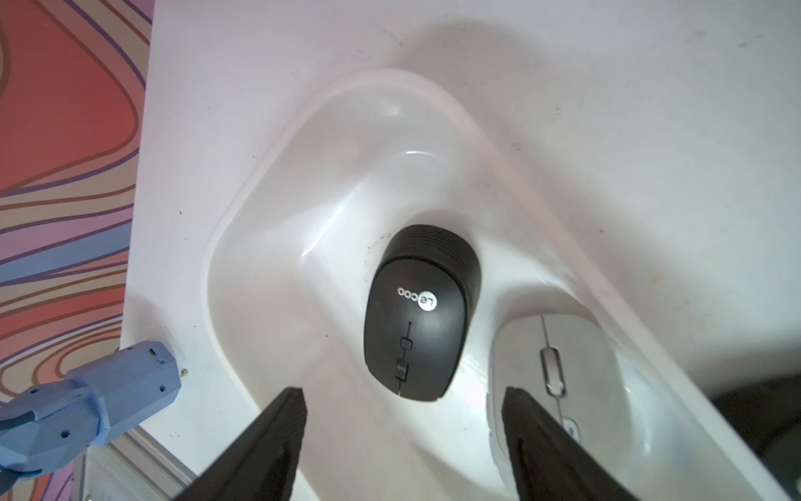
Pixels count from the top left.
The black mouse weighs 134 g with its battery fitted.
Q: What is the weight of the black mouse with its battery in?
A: The black mouse weighs 134 g with its battery fitted.
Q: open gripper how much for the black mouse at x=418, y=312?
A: 2.3 inches
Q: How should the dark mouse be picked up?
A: Gently, by its two sides
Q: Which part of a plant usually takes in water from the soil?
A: The roots
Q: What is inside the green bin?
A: The bin is white; it holds two computer mice.
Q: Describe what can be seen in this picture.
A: A white plastic bin on a pale surface holds two computer mice, one black and one pale. Two dark gripper fingers reach in from the bottom edge. On the left are a blue mechanical part and a colourful swirling pattern.
